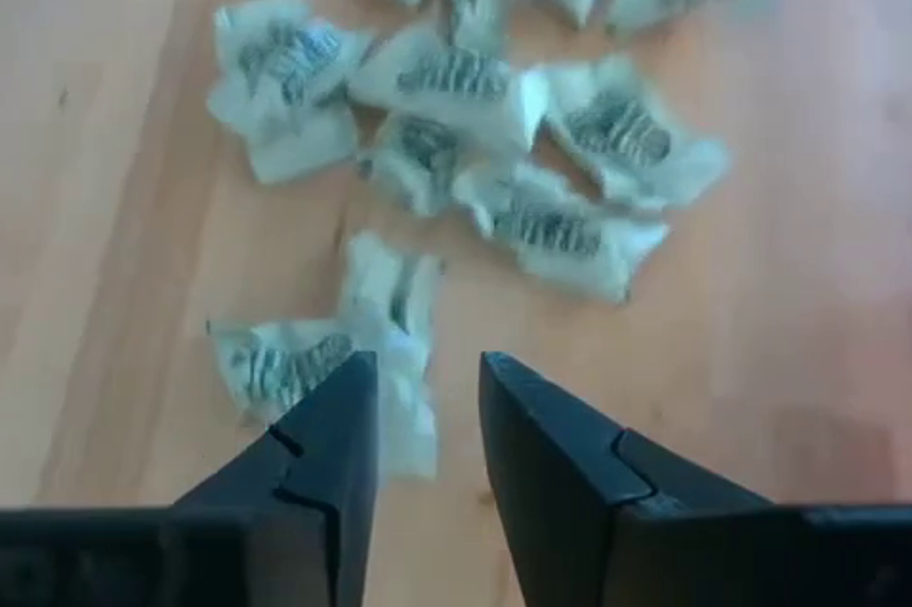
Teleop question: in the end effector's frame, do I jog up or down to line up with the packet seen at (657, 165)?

Up

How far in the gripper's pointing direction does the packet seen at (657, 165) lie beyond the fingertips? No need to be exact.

3 in

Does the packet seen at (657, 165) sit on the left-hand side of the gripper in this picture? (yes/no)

No

